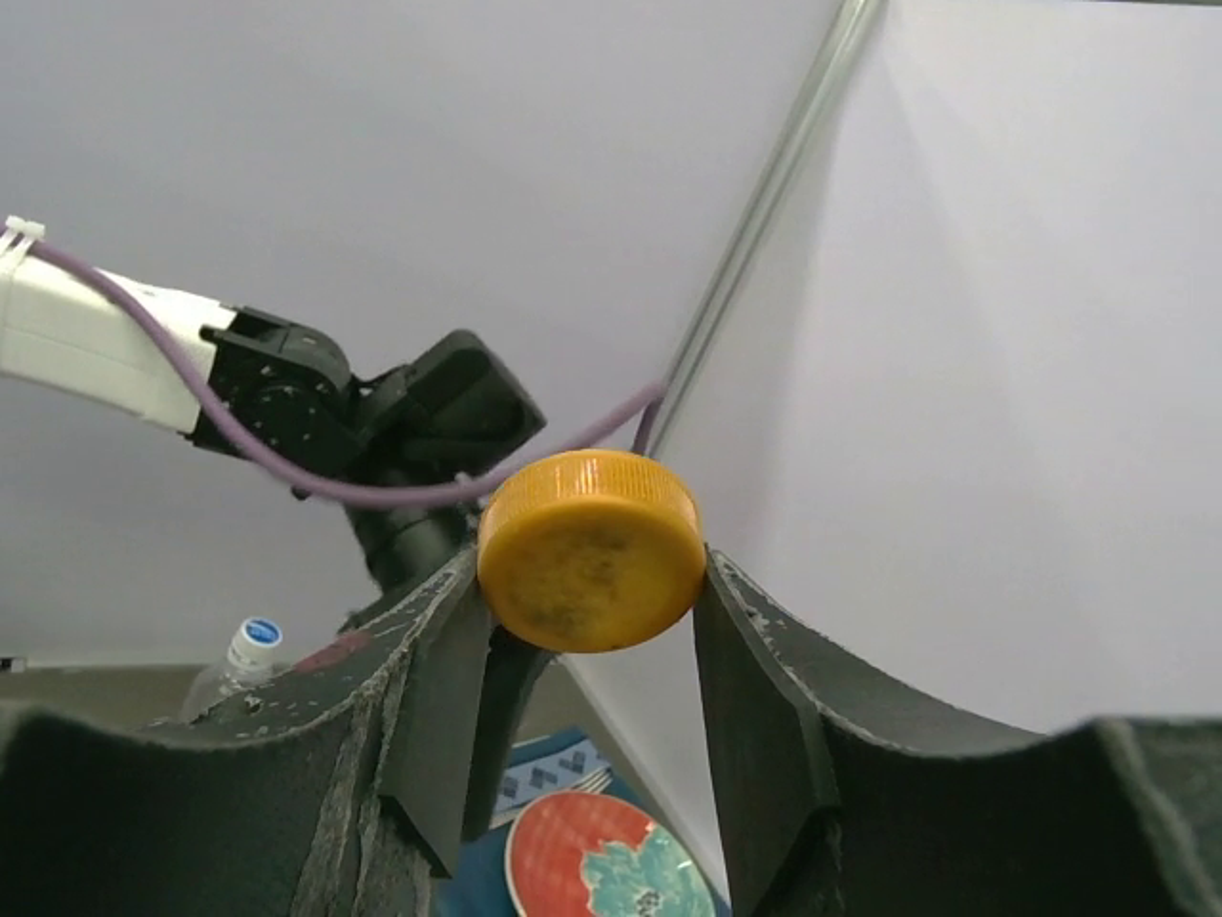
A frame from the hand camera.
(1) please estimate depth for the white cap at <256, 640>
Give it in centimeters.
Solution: 53 cm
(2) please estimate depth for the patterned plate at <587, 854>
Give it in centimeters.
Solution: 75 cm
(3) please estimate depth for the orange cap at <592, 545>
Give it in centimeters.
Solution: 13 cm
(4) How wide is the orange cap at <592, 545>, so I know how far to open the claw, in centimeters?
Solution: 4 cm
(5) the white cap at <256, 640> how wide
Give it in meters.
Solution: 0.03 m
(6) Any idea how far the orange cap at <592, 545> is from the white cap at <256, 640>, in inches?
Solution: 19 in
